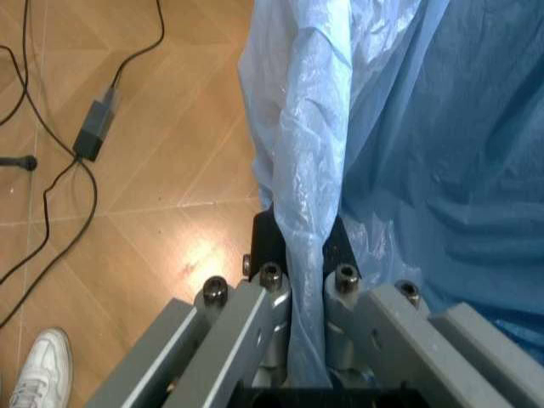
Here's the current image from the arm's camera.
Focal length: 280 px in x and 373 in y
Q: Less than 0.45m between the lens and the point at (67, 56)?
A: no
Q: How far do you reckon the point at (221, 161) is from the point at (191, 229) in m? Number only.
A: 0.171
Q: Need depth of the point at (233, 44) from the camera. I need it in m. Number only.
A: 0.893
